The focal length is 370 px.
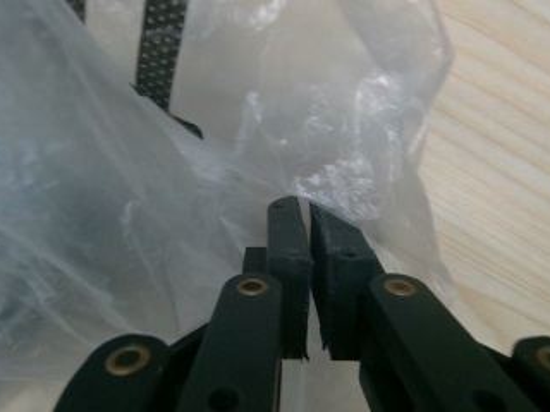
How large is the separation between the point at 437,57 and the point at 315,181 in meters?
0.062

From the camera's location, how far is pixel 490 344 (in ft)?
0.392

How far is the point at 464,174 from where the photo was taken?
12.6 centimetres

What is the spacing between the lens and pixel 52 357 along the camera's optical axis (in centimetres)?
10.8

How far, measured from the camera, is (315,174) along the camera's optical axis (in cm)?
10.9

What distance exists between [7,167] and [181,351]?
8.5cm

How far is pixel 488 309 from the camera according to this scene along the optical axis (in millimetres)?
121

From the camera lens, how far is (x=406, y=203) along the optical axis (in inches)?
4.21

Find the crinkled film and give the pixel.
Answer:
[81, 224]

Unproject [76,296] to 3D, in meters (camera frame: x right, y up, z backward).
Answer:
(-0.060, -0.027, -0.111)

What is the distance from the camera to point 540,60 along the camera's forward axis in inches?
5.18

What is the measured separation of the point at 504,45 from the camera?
0.432ft

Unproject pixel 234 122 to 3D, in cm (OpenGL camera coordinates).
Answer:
(-1.2, 2.5, -11.2)

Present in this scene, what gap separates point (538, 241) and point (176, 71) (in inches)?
5.06

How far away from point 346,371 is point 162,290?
0.059 metres
